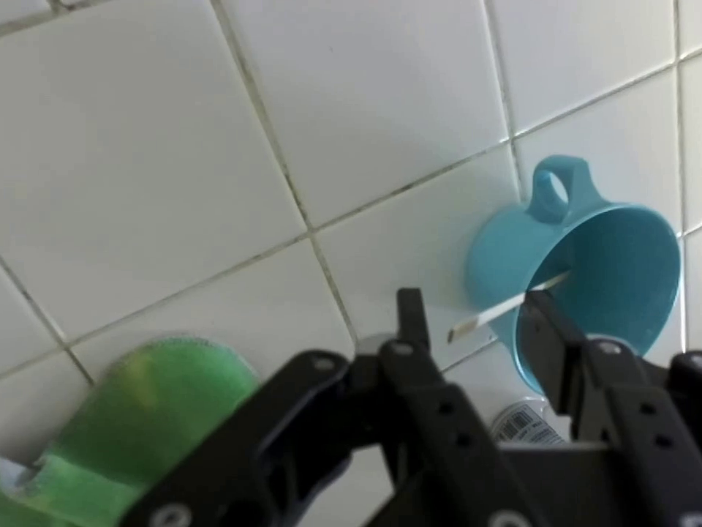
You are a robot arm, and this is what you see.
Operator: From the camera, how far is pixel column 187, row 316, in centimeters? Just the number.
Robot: 24.0
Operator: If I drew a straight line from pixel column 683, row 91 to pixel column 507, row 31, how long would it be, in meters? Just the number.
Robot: 0.125
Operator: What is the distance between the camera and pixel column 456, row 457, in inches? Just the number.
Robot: 3.3
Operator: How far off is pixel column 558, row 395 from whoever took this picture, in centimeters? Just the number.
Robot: 14.1
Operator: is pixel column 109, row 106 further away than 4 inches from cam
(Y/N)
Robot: Y
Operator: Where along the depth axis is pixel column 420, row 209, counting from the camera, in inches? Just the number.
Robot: 10.3
